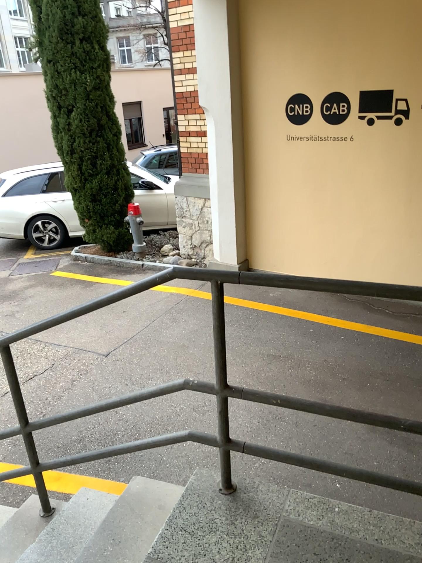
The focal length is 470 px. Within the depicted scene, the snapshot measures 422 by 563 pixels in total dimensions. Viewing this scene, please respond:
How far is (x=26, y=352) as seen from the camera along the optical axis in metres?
4.75

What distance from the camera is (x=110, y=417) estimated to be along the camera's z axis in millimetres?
3580

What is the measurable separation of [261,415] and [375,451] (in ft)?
2.84

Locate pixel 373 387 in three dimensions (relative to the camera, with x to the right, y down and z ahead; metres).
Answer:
(1.34, 0.92, 3.82)

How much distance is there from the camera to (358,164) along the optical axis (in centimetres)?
496

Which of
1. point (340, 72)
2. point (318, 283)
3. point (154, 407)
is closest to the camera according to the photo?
point (318, 283)

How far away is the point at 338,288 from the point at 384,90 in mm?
3927

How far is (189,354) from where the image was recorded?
4566mm

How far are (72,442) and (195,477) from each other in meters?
1.79

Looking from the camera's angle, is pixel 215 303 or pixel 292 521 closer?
pixel 215 303

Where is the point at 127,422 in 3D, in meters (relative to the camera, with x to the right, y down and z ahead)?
(-0.63, 1.12, 3.55)

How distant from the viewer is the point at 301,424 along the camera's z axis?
346cm

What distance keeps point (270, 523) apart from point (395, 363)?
281 centimetres

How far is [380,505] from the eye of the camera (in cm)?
255

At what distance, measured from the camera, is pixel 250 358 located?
4434 mm

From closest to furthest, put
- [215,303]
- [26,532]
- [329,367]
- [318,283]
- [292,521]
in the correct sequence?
1. [318,283]
2. [215,303]
3. [292,521]
4. [26,532]
5. [329,367]

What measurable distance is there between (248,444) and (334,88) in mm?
4207

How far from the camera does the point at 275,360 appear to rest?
4.36 metres

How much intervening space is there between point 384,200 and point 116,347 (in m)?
3.17

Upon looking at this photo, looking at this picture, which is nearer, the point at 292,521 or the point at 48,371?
the point at 292,521

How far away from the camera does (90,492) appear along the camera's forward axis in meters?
2.23

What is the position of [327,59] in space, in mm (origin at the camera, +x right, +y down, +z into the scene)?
(1213, -2230, 4812)

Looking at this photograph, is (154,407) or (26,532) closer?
(26,532)
